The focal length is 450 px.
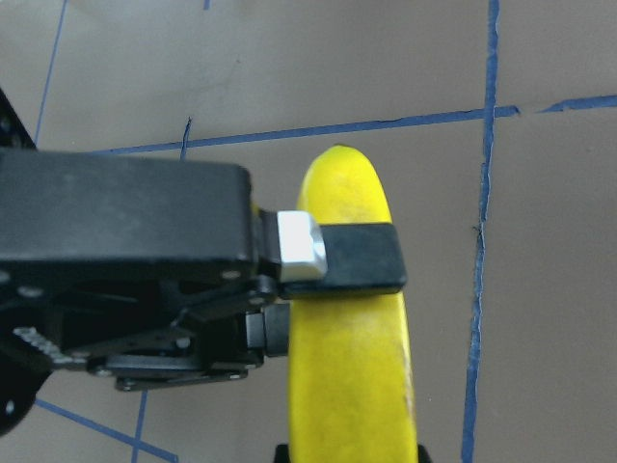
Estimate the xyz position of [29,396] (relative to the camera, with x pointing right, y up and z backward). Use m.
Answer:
(-0.075, -0.045, -0.119)

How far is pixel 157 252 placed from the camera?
90mm

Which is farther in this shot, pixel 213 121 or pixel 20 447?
pixel 20 447

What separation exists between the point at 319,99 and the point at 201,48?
0.232 m

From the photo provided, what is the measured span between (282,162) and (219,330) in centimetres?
38.1

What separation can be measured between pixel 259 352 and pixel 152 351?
4.2cm

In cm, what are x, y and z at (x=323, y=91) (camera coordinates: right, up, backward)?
(1.6, 16.0, -51.5)

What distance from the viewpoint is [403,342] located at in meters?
0.124

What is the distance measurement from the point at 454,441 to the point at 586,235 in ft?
0.665

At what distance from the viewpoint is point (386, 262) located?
0.126 m

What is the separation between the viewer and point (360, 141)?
0.479 m

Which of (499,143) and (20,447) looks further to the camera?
(20,447)

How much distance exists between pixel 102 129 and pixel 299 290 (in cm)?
71.5

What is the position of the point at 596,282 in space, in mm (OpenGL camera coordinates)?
(224, -41, -348)

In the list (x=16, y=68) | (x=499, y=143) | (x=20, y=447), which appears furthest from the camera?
(x=16, y=68)

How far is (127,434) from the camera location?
0.574 meters

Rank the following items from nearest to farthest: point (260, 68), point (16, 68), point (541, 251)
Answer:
point (541, 251) → point (260, 68) → point (16, 68)

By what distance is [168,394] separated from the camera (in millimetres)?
552

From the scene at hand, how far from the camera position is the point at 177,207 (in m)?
0.096

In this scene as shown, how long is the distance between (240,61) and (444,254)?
1.231ft

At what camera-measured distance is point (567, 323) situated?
35.4cm

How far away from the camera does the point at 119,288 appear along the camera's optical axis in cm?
10.6

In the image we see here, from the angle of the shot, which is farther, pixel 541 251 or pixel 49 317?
pixel 541 251
